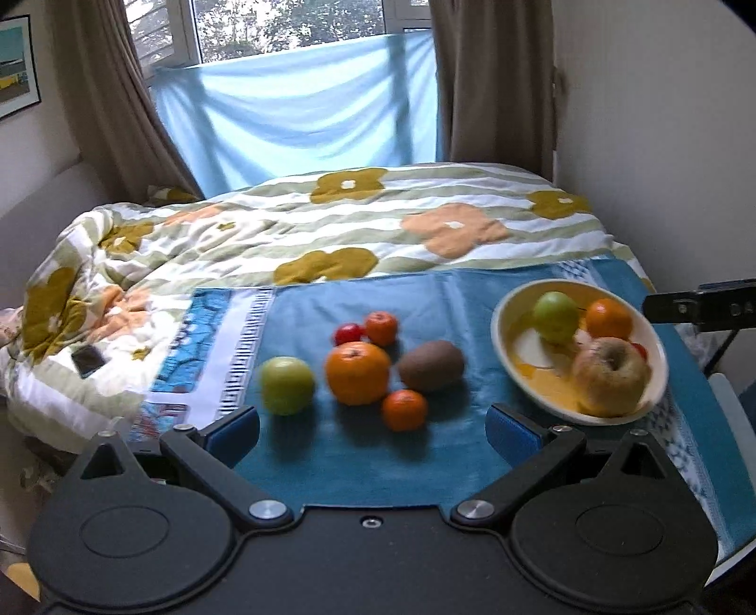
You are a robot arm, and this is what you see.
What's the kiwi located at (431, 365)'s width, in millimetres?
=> 64 millimetres
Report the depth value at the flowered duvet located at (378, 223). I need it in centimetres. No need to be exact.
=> 97 centimetres
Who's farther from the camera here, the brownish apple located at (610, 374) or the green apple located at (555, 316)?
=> The green apple
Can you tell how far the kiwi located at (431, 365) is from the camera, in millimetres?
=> 316 millimetres
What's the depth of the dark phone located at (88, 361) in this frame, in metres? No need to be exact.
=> 0.68 metres
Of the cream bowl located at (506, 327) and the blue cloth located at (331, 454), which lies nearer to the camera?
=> The blue cloth
